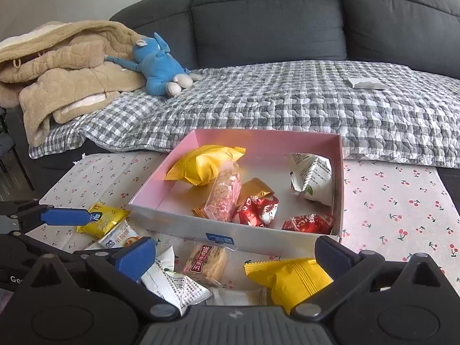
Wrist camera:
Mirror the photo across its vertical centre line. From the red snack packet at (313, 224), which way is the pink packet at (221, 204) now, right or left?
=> Right
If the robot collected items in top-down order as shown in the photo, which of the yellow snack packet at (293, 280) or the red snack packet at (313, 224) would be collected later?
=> The yellow snack packet
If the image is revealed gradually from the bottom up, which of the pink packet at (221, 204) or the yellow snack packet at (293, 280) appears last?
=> The pink packet
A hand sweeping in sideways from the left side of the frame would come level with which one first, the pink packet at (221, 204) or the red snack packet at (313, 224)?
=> The pink packet
